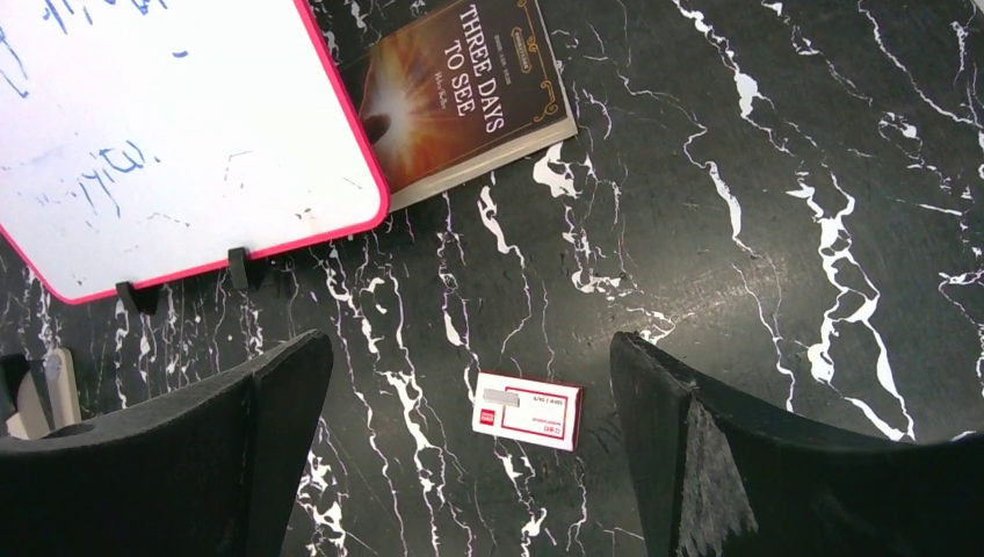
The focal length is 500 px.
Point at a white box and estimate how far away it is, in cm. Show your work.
Position in the image: (527, 409)
Edges: (474, 403), (578, 419)
Apparent size = √((578 − 474)² + (419 − 403)²) = 105 px
True size ≈ 6.9 cm
Depth = focal length × true size / apparent size = 500 × 6.9 / 105 = 32.9 cm
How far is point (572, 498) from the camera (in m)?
0.312
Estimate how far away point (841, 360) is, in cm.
26.4
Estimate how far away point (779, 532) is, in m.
0.065
